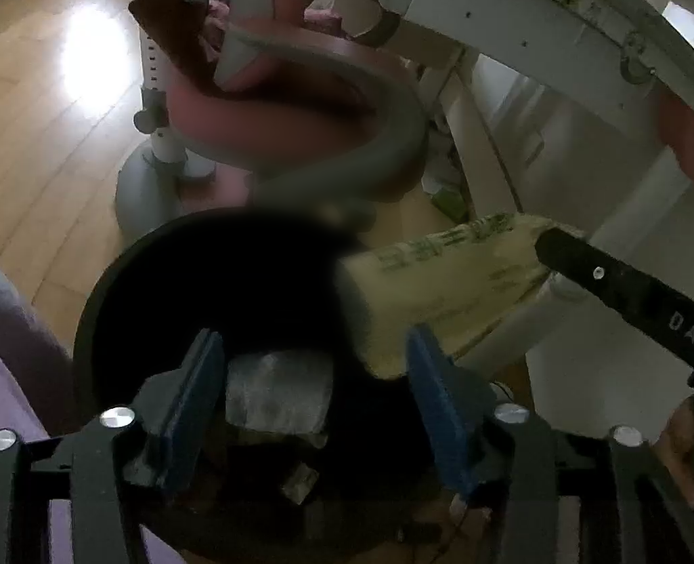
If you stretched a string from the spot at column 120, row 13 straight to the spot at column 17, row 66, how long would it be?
660 mm
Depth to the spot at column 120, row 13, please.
1430 mm
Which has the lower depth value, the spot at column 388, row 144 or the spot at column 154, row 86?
The spot at column 388, row 144
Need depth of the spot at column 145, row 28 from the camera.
448 mm
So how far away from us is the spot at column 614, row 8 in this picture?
241 mm
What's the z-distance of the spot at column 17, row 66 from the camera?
997 mm
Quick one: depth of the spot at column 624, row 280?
170 mm
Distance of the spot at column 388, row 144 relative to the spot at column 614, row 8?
312 mm
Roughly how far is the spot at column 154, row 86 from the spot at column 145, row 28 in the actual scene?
206 mm
